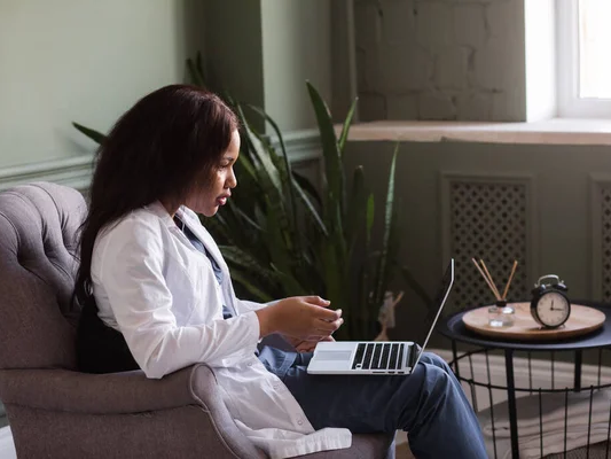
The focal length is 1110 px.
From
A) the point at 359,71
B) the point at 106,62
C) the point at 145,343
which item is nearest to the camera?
the point at 145,343

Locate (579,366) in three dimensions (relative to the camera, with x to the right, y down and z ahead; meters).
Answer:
(0.75, 0.38, 3.06)

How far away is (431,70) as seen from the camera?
12.1 ft

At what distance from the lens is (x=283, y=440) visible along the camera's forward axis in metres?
2.07

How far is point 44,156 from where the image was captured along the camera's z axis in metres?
2.94

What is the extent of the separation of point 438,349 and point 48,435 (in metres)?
1.87

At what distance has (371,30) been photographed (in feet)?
12.3

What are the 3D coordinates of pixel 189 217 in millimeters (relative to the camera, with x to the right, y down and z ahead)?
(-241, -25, 2310)

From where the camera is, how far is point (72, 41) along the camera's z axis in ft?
9.83

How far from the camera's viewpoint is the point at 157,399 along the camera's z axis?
199cm

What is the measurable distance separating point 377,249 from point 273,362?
4.99 feet

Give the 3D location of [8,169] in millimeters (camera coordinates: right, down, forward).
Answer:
(-748, -152, 2798)

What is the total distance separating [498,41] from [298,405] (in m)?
1.80

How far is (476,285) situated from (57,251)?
1.67 meters

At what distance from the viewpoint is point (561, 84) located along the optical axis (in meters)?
3.69

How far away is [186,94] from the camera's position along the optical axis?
209 cm

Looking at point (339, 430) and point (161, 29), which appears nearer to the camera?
point (339, 430)

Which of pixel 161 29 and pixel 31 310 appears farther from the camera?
pixel 161 29

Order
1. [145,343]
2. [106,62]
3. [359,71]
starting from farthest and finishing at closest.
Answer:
[359,71], [106,62], [145,343]

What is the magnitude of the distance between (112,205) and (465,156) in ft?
5.51

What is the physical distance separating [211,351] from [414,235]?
1.76 meters

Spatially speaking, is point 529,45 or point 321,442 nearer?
point 321,442

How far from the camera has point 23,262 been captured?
2.17m
